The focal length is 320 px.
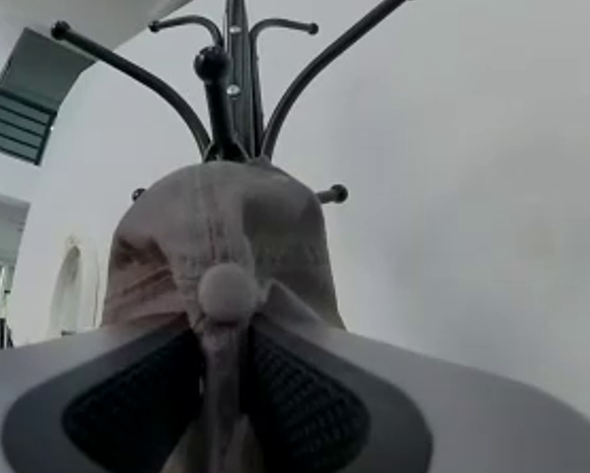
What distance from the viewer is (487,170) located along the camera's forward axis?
0.403 meters

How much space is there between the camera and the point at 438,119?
45.2 cm

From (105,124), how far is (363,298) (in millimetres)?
1789

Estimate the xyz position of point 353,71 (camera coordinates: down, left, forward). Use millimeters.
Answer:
(-306, -121, 560)

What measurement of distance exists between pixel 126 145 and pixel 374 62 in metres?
1.162

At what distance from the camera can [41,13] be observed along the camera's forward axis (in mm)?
3211

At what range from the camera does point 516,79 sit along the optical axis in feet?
1.263

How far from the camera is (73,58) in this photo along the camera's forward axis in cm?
376.0

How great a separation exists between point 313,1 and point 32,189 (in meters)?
3.823

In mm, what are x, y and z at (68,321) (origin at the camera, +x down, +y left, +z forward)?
(441, 1000, 1262)

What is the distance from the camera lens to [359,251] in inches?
19.65

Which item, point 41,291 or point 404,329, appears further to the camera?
point 41,291

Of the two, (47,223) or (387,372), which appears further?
(47,223)

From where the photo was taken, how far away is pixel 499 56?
40.0 cm

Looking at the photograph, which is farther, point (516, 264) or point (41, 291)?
point (41, 291)

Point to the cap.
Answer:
(221, 228)

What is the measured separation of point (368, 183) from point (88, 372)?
0.487 metres

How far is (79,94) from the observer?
249.6 cm
